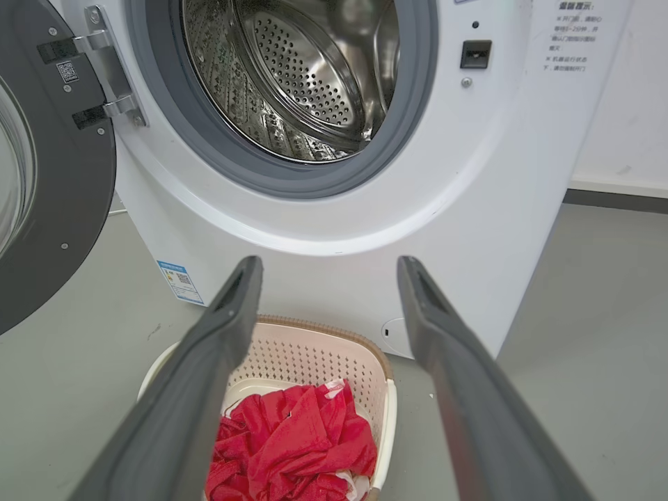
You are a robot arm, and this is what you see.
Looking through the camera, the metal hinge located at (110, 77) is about 16 inches away.
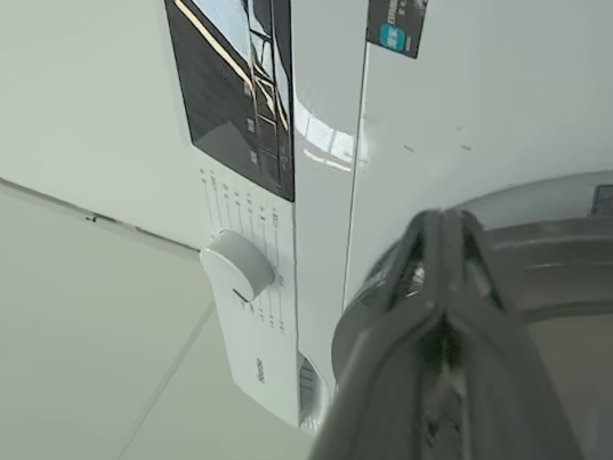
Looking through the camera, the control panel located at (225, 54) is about 12 inches away.
